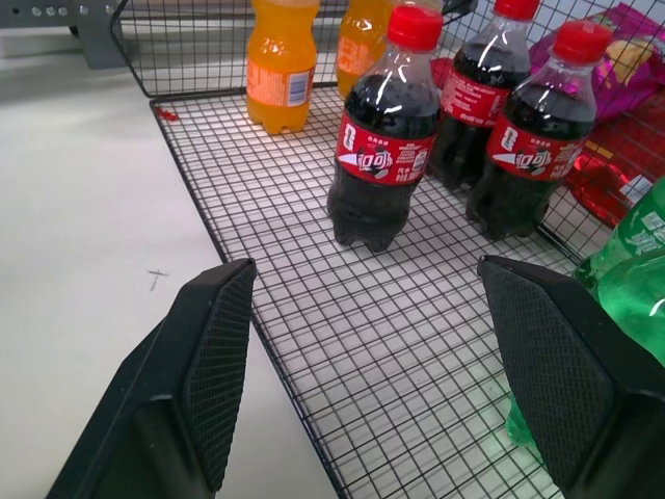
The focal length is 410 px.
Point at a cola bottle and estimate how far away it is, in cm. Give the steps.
Location: (387, 135)
Edges: (342, 116), (434, 138)
Span in pixels = √((434 − 342)² + (138 − 116)²) = 95 px
True span ≈ 5.9 cm
Depth = focal length × true span ÷ span in pixels = 410 × 5.9 ÷ 95 = 25.5 cm
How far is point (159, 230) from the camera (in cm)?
29.3
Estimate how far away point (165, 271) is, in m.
0.269
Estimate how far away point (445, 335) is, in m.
0.270
